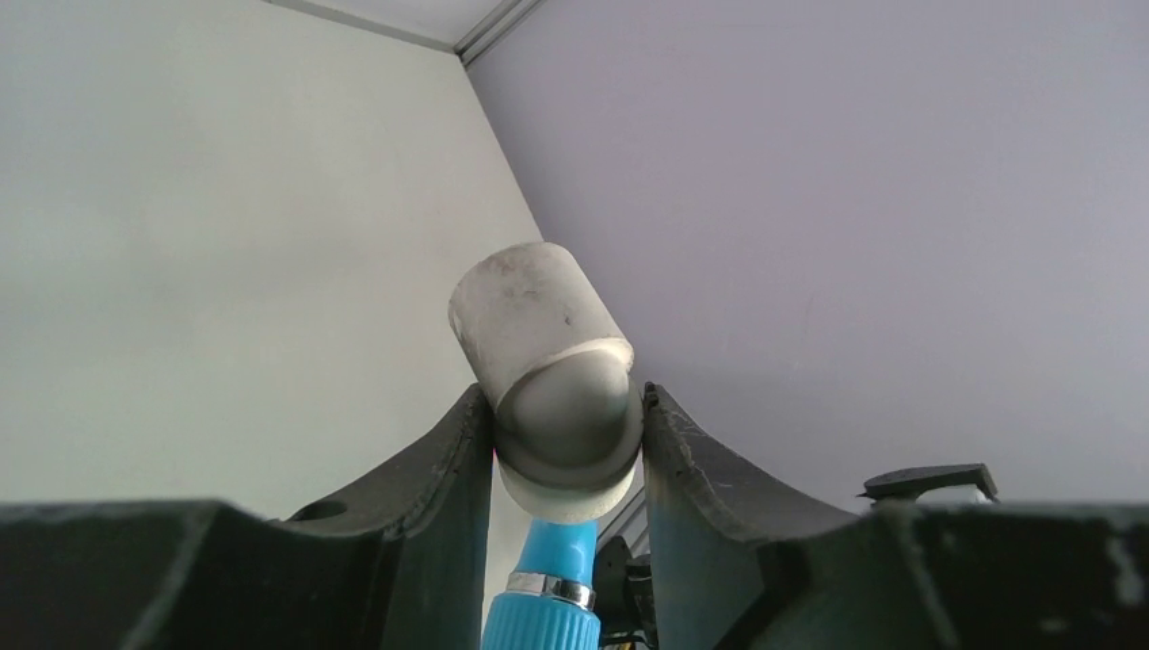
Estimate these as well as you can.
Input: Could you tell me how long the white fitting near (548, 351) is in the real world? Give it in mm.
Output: about 66mm
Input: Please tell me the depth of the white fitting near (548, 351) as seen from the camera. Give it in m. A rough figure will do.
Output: about 0.13m
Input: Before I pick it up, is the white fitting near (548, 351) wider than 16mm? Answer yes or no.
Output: yes
